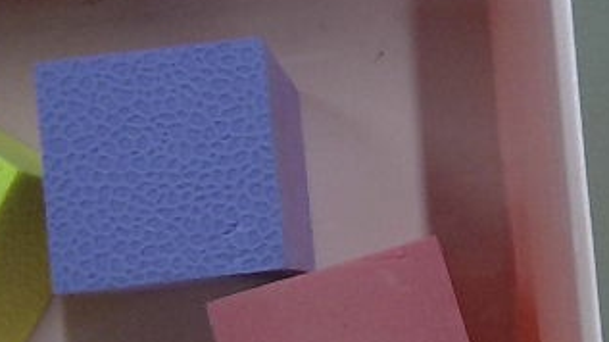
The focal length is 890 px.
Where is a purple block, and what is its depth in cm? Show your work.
Location: (173, 146)
Endpoints: (162, 49), (184, 280)
Span in the image = √((184 − 162)² + (280 − 49)²) = 232 px
Actual span ≈ 6.1 cm
Depth = focal length × actual span ÷ span in the image = 890 × 6.1 ÷ 232 = 23.4 cm
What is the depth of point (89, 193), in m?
0.23
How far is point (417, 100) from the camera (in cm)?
29.2
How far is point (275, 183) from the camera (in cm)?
23.1
